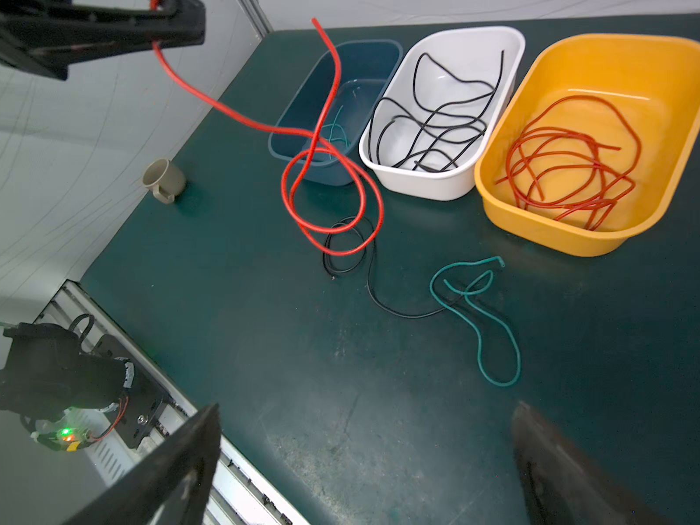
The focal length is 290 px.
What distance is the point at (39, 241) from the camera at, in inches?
Approximately 23.3 in
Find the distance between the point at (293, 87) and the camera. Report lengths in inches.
Approximately 25.1 in
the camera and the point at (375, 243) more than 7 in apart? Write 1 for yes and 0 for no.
1
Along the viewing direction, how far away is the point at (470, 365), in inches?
Approximately 11.7 in
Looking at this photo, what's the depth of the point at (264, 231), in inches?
Approximately 19.3 in
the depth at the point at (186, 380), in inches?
Approximately 16.9 in
